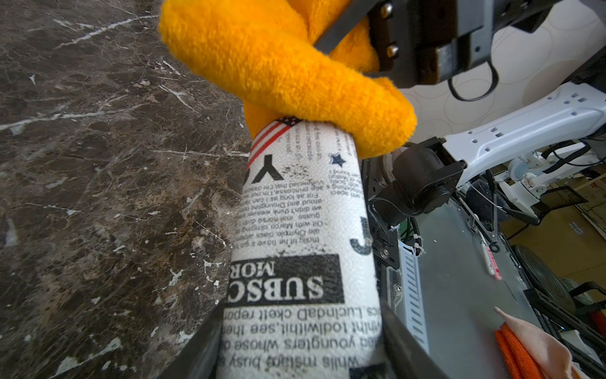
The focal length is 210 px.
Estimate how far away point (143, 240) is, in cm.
19.9
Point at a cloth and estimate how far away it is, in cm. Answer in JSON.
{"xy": [243, 42], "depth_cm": 7.7}
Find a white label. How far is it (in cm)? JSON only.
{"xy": [301, 315], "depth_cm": 7.0}
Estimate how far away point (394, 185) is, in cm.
35.5
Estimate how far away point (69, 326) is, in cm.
14.7
